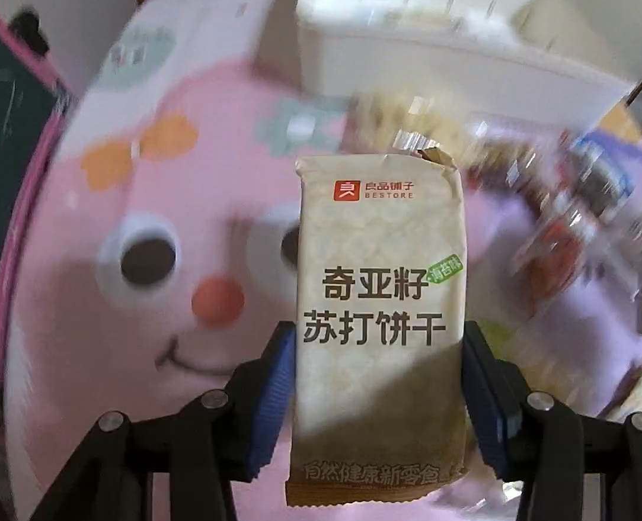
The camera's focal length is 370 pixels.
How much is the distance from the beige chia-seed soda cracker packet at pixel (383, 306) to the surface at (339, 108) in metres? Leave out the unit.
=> 0.220
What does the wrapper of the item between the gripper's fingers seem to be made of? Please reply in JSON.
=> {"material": "thin plastic film"}
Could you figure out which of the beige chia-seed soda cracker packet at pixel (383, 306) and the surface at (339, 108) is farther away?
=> surface at (339, 108)
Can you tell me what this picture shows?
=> A black two-fingered gripper is positioned around a beige snack packet with Chinese writing, above a pink cartoon-print surface with other wrapped items and a white container in the background.
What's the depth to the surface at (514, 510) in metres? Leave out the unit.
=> 0.161
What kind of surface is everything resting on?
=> The things are on a mostly pink surface printed with a smiling cartoon face and flowers.
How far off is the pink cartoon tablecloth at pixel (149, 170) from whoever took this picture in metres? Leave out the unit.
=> 0.251
